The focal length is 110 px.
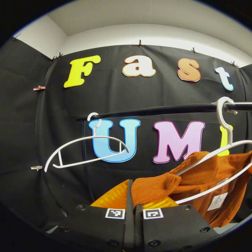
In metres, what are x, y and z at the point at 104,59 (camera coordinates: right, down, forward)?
(-0.181, -0.594, 0.730)

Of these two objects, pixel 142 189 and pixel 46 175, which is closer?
pixel 142 189

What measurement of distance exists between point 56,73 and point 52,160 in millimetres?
851

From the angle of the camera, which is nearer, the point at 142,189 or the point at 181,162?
the point at 142,189

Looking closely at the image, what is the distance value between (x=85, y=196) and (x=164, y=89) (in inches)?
43.10

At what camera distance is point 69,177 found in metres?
0.704

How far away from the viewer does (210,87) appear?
620 mm

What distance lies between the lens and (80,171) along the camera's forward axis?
27.08 inches

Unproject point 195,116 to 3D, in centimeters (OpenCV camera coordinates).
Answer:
(44.4, -7.0, 61.3)

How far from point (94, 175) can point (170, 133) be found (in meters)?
0.575

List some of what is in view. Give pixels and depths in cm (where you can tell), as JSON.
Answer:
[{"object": "white garment tag", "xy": [217, 202]}, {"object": "black rail", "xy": [176, 109], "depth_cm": 19.5}, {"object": "empty white hanger", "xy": [85, 152]}]

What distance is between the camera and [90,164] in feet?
2.181

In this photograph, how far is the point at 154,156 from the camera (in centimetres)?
62.1

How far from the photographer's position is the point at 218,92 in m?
0.605

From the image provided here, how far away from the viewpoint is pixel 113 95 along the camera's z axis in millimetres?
701

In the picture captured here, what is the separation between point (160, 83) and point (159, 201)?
755 millimetres

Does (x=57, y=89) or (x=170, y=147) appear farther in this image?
(x=57, y=89)

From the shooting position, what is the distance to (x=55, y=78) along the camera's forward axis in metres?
0.756
